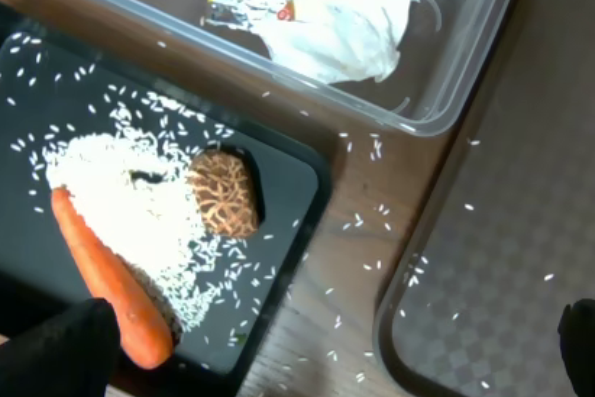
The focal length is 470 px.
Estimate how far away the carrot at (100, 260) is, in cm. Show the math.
True size ≈ 14.1 cm
Edge pixels: (59, 189), (160, 363)
Size in the image = sqrt((160 - 59)^2 + (363 - 189)^2) = 201 px
Distance = focal length * true size / size in the image = 470 * 14.1 / 201 = 33.0 cm
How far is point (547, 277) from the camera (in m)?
0.34
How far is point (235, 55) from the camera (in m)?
0.31
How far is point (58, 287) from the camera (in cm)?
33.1
